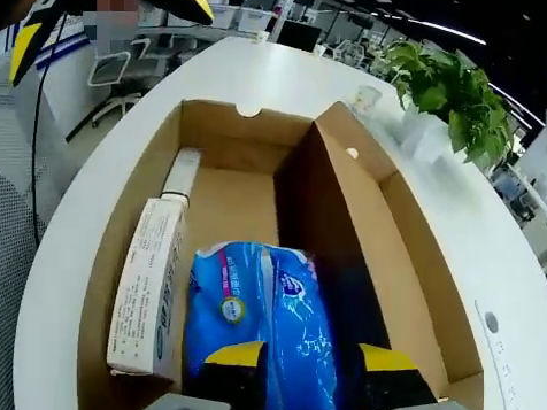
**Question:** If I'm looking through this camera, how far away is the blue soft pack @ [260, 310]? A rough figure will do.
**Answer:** 14 cm.

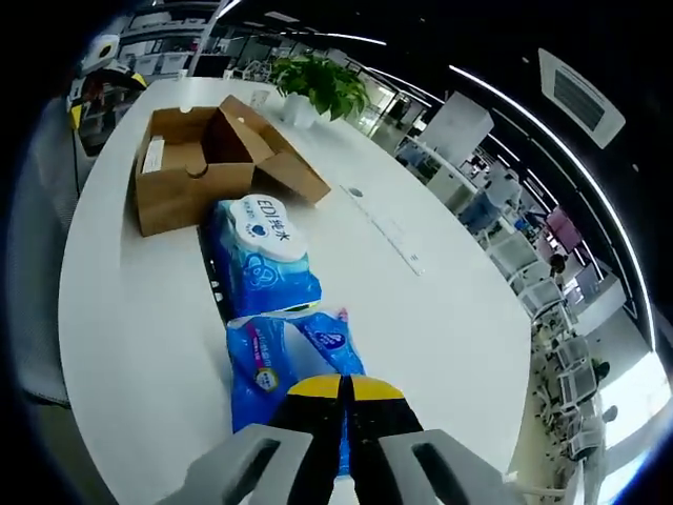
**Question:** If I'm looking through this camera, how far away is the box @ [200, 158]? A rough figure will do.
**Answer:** 32 cm.

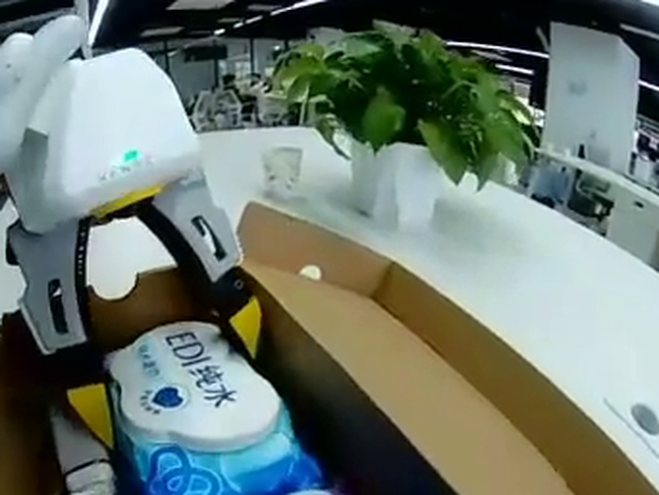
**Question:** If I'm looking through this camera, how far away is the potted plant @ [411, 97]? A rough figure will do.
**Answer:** 51 cm.

